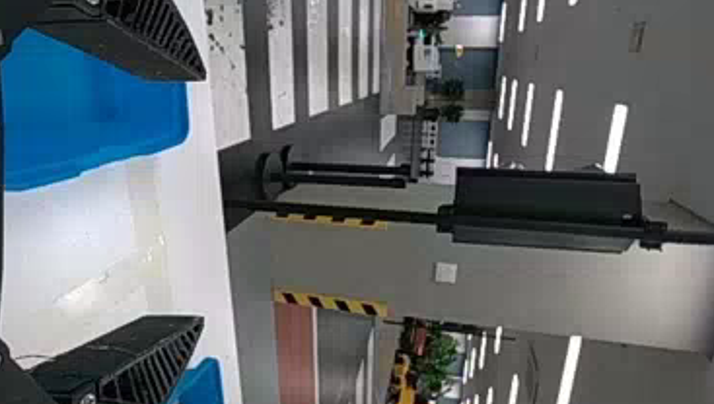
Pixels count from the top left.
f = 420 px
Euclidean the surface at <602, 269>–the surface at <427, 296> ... 1.02 m.
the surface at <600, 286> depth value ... 2.43 m.
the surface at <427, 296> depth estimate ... 2.69 m.
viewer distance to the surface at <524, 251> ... 2.47 m.
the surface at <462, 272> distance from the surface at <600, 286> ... 0.78 m.
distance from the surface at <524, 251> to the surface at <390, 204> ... 0.86 m.
